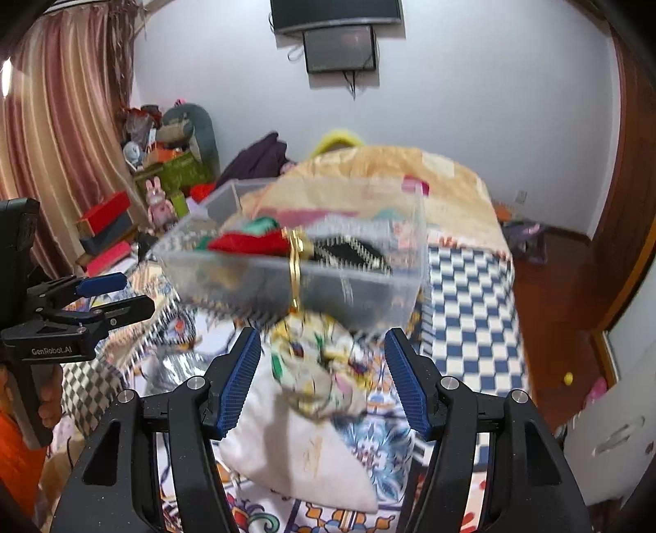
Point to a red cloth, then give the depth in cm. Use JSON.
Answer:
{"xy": [246, 244], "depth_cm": 20.1}

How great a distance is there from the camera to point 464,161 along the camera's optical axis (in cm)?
129.5

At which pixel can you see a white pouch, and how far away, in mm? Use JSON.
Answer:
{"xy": [303, 451], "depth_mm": 124}

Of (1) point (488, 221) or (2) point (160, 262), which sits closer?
(2) point (160, 262)

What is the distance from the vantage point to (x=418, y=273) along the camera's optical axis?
156 millimetres

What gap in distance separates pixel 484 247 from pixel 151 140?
197.9cm

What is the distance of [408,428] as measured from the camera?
0.479 feet

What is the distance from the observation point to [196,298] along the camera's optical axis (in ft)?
0.87

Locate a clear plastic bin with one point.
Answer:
(362, 295)

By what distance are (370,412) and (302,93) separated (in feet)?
5.37

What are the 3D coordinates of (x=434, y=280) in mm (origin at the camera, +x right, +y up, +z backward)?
(120, -9, -247)

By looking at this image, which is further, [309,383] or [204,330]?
[204,330]

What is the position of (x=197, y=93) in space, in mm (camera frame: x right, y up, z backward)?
(-885, 1291, -1340)

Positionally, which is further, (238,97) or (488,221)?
(238,97)

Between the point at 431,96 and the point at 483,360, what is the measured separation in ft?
4.96

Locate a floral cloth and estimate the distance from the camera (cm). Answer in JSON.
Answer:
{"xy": [323, 377], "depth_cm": 13.5}

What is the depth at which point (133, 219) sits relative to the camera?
0.99 m

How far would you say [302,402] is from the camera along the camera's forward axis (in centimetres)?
13.2

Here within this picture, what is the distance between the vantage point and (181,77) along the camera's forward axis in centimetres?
125.3

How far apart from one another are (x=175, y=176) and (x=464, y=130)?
5.977 ft

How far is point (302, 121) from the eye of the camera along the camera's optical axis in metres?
1.40
